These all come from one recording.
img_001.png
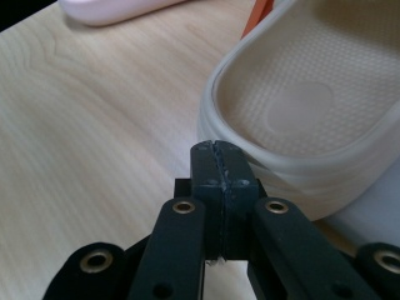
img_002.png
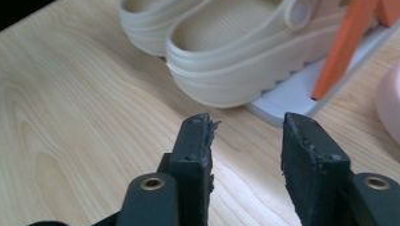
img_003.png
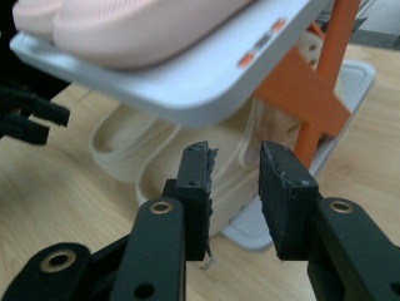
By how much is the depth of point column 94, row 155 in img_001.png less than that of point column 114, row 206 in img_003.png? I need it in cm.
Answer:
13 cm
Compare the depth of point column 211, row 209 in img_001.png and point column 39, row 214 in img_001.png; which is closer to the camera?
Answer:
Point column 211, row 209 in img_001.png
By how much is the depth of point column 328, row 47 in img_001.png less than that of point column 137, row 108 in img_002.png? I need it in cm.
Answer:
13 cm
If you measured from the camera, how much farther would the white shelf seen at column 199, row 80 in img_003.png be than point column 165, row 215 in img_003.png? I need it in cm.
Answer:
5 cm
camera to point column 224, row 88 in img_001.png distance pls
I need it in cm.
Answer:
12 cm
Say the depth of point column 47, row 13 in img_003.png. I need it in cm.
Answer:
18 cm
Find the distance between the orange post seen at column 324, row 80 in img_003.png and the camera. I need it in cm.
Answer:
18 cm
